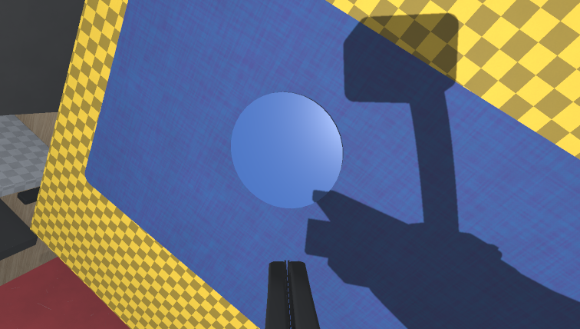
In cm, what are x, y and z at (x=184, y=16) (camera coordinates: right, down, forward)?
(-8.8, -12.1, 21.9)

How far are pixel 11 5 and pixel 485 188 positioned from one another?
0.68 metres

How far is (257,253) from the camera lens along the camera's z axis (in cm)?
25.6

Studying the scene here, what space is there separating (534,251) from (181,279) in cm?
32.2

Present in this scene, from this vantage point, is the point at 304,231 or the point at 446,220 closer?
the point at 446,220

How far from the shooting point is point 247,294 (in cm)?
27.4

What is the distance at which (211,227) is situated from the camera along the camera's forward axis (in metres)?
0.27

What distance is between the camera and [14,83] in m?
0.49

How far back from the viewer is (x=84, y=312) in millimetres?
464

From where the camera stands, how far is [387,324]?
0.23 m

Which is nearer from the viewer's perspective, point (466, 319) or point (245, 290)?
point (466, 319)

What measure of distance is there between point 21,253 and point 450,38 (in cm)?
269.9

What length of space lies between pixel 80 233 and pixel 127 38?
0.26 metres

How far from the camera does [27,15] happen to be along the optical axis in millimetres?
438

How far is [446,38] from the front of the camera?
17.1 centimetres

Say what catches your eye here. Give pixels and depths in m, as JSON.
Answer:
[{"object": "coaster", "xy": [287, 150], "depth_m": 0.216}]

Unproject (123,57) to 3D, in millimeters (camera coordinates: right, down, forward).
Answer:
(-158, -101, 247)

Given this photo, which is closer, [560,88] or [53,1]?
[560,88]
